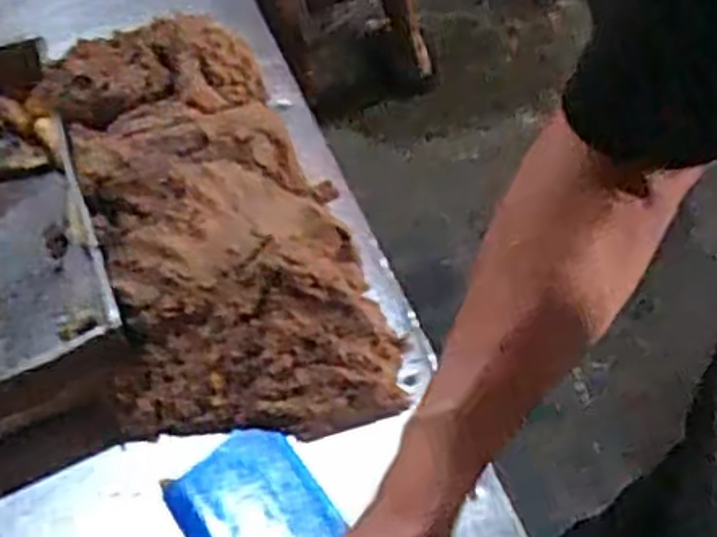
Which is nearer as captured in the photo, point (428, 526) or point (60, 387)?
point (428, 526)

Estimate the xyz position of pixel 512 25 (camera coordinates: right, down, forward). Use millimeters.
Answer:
(361, -570, 2199)

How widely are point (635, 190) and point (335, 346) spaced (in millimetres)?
249

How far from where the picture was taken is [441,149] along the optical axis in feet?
6.623

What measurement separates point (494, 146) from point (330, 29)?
0.462m

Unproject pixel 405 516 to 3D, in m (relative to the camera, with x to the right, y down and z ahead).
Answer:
(0.022, 0.116, 0.438)

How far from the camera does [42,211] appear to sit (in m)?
0.789

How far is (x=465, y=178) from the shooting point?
2016 millimetres

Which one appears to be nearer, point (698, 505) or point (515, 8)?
point (698, 505)

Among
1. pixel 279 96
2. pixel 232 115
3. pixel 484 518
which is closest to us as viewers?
pixel 484 518

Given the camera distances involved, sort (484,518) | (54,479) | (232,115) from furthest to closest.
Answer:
1. (232,115)
2. (54,479)
3. (484,518)

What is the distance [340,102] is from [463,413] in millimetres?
1683

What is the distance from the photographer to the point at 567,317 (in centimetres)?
46.0

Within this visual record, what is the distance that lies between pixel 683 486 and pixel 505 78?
1685 millimetres

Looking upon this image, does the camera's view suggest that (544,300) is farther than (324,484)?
No

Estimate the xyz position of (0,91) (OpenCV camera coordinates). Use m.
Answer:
(-0.309, -0.154, 0.852)

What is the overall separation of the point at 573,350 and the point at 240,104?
0.396 meters

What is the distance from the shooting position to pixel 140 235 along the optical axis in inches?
26.09

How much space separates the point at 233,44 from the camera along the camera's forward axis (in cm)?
78.9

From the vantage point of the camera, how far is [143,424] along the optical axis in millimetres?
640

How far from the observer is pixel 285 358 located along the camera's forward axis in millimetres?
618

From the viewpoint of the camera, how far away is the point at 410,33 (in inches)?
89.72

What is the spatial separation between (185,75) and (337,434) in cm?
31.4
